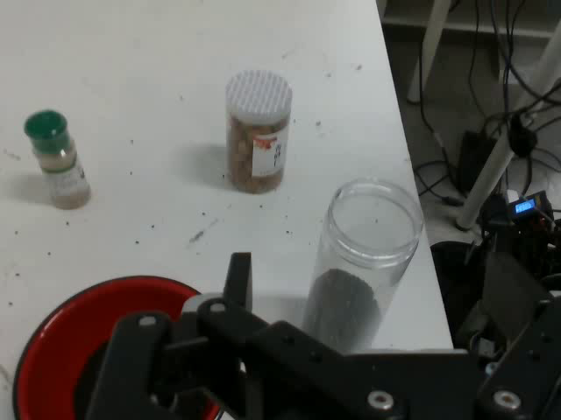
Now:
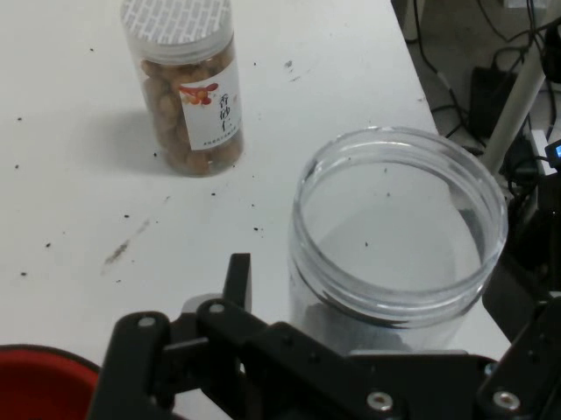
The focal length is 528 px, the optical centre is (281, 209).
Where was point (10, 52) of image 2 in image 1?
[124, 92]
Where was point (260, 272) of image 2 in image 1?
[288, 259]
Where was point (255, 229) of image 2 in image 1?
[287, 232]
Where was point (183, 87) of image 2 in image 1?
[256, 138]
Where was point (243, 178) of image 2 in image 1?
[281, 198]
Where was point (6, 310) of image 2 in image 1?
[126, 263]
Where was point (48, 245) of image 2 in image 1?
[153, 226]
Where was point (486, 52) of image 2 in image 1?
[478, 120]
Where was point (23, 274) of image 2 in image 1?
[136, 242]
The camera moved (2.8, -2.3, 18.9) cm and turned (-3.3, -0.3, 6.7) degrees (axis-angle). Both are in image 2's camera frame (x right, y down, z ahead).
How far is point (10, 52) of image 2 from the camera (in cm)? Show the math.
Match in image 1: (124, 92)
Lens distortion: small
Corrected for the turn = (124, 92) rotated by (3.3, 0.3, -6.7) degrees = (110, 79)
Shift in x = 110 − 10 = 100 px
Pixels from centre = 110 − 281 = -171 px
Depth = (focal length × move right − pixels from centre × move ahead) / shift = (528 × 2.8 − (-171) × 18.9) / 100 = (1478.4 − (-3231.9)) / 100 = 4710.3 / 100 = 47.1 cm
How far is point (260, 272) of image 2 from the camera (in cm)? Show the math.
Match in image 1: (288, 259)
Lens distortion: small
Corrected for the turn = (288, 259) rotated by (3.3, 0.3, -6.7) degrees = (295, 227)
Shift in y = 227 − 272 = -45 px
Pixels from centre = 227 − 209 = 18 px
Depth = (focal length × move down − pixels from centre × move ahead) / shift = (528 × (-2.3) − 18 × 18.9) / (-45) = (-1214.4 − 340.2) / (-45) = -1554.6 / (-45) = 34.5 cm
